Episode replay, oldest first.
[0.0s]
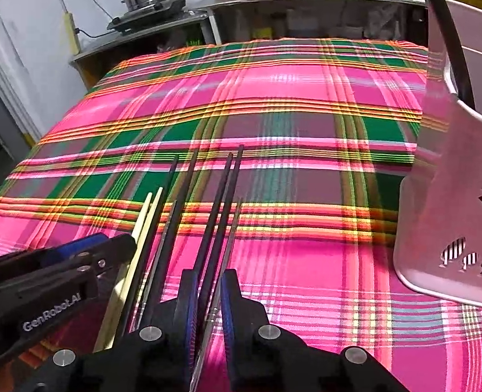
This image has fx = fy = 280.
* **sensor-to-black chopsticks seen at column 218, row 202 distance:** 20.6 cm
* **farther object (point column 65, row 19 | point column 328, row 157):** point column 65, row 19
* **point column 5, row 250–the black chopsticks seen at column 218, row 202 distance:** 23.0 cm
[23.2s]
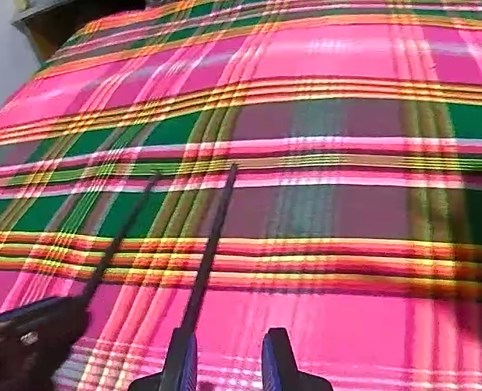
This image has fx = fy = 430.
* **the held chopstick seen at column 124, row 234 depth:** 23.1 cm
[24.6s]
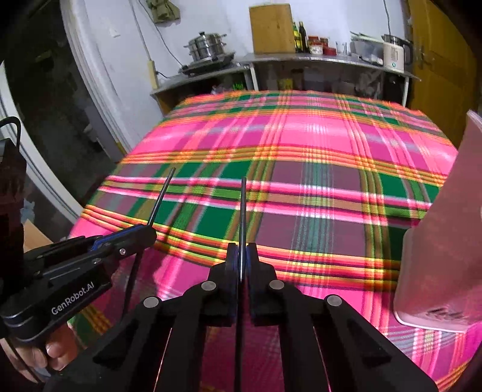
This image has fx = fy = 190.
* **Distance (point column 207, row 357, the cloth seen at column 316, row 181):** 20.1 cm
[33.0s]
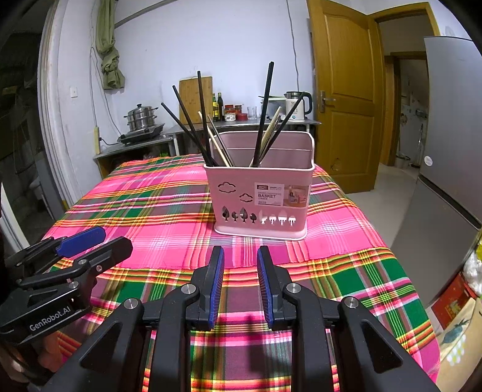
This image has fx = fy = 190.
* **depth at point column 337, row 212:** 30.2 cm
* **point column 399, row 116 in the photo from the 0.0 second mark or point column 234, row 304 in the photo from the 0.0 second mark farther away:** point column 399, row 116 in the photo from the 0.0 second mark
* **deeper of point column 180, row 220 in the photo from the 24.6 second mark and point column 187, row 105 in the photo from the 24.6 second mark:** point column 187, row 105 in the photo from the 24.6 second mark
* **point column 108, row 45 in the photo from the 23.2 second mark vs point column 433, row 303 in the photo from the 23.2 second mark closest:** point column 433, row 303 in the photo from the 23.2 second mark
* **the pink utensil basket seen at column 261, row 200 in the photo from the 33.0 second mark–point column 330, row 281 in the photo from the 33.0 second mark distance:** 13.7 cm
